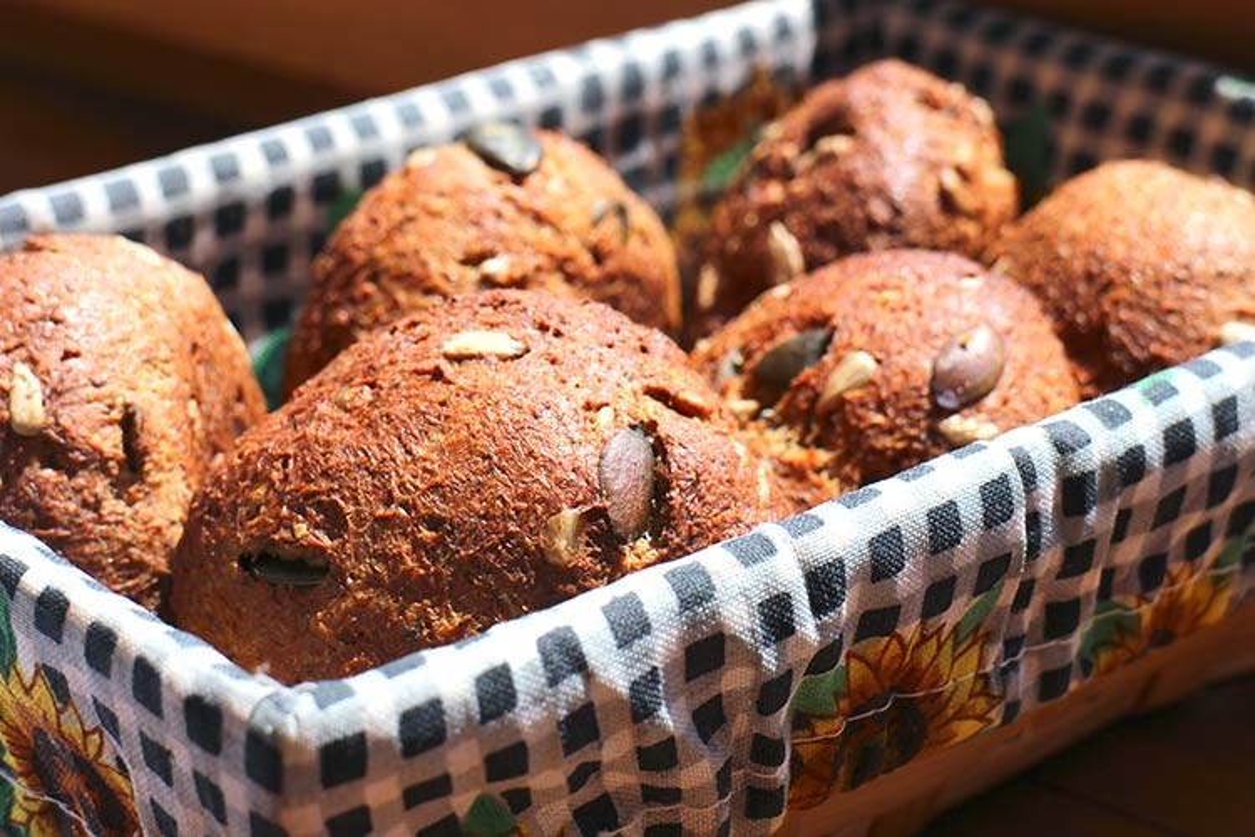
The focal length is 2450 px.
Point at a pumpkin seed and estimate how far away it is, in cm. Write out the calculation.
Location: (628, 481)
Edge pixels: (626, 427), (628, 539)
Span in the image = sqrt((628 - 626)^2 + (539 - 427)^2) = 112 px
True span ≈ 1.4 cm
Distance from the camera = focal length * true span / span in the image = 2450 * 1.4 / 112 = 30.6 cm
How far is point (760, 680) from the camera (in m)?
0.289
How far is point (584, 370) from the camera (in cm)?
31.4
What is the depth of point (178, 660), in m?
0.270
